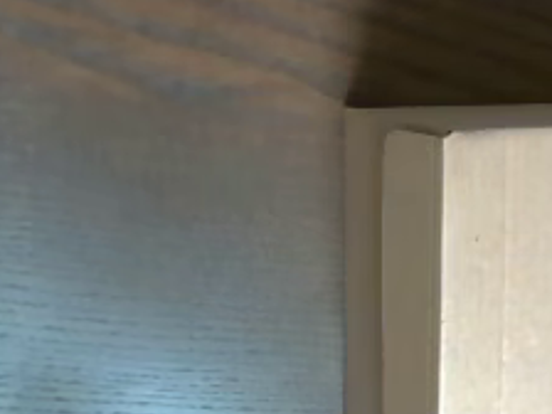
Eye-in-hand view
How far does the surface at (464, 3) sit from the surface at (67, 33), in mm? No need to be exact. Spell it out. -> one hundred fifty-three millimetres
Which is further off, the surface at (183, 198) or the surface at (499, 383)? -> the surface at (183, 198)
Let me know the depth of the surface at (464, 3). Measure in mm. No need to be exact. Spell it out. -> three hundred sixteen millimetres
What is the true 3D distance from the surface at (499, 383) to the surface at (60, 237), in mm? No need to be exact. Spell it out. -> one hundred sixty-four millimetres
